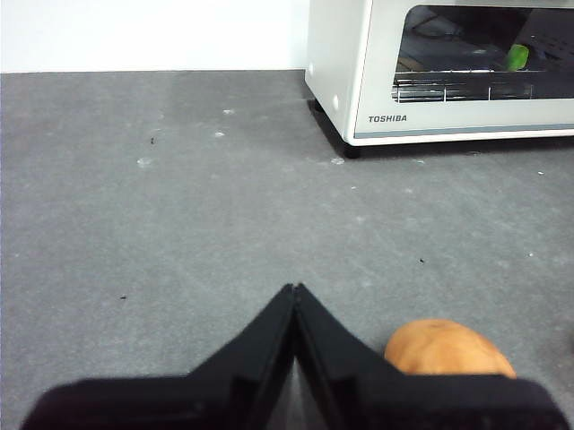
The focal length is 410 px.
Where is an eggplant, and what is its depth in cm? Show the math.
Position in the image: (517, 57)
Edges: (515, 71), (520, 44)
Size in pixels = sqrt((520 - 515)^2 + (71 - 44)^2) = 27 px
True size ≈ 2.6 cm
Depth = focal length * true size / size in pixels = 410 * 2.6 / 27 = 39.5 cm
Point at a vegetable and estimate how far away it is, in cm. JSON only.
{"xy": [444, 348], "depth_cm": 18.6}
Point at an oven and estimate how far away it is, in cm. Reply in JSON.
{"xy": [341, 54], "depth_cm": 41.7}
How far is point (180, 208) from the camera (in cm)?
36.4
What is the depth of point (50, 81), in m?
0.621
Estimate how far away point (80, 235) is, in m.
0.329
